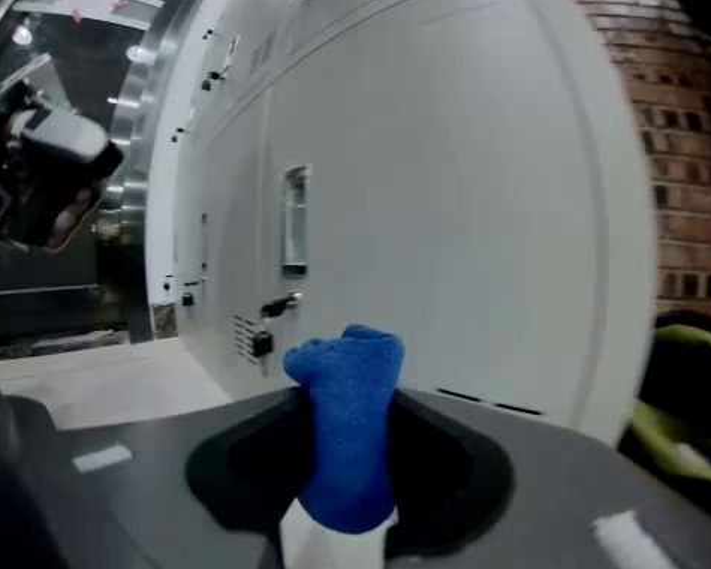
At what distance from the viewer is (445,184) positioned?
5.09 inches

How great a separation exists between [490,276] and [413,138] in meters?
0.103

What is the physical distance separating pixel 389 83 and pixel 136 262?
809 millimetres

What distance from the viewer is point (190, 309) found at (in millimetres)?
482

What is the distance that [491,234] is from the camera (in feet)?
0.384

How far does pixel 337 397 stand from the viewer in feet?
0.281

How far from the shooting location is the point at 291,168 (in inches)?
8.33

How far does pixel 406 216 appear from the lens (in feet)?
0.481

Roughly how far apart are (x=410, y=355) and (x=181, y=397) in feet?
1.495

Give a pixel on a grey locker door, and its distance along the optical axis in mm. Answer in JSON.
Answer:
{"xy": [466, 169], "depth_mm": 121}

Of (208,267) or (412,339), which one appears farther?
(208,267)

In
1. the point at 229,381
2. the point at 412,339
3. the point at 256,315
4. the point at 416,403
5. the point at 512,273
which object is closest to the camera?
the point at 416,403

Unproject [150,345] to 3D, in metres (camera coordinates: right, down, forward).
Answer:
(-0.634, 0.194, 0.542)

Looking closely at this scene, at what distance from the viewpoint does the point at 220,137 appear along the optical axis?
0.334m

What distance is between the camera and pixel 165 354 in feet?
1.659

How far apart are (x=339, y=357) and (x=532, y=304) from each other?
107 millimetres

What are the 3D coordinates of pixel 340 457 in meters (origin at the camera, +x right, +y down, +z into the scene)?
(-0.006, 0.070, 0.078)

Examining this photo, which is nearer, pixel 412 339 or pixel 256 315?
pixel 412 339
